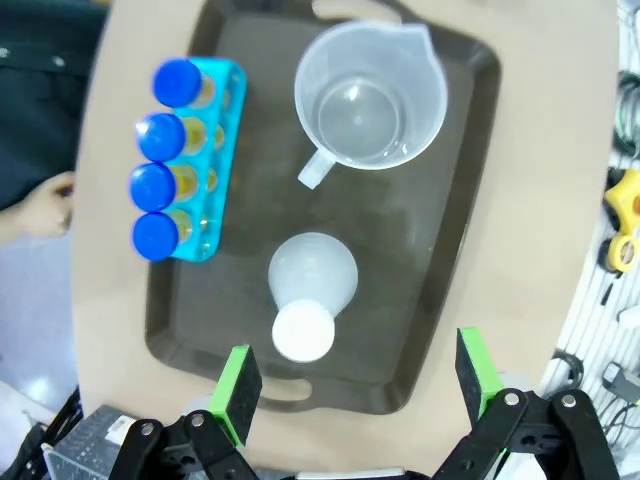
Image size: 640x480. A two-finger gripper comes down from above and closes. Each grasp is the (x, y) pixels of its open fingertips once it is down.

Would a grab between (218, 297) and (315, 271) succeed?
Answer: No

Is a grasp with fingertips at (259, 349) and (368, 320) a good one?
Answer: Yes

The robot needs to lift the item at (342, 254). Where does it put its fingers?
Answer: [[265, 292], [351, 304]]

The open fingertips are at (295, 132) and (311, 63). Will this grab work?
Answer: No

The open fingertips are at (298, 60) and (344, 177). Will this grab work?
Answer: Yes

